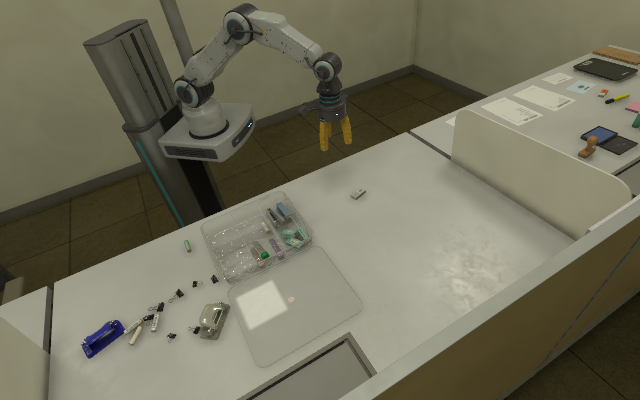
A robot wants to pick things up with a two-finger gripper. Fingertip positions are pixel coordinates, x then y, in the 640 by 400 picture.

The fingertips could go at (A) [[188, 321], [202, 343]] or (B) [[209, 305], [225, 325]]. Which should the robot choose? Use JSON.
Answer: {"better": "B", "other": "misses"}

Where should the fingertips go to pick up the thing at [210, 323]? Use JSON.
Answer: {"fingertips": [[197, 321], [225, 324]]}

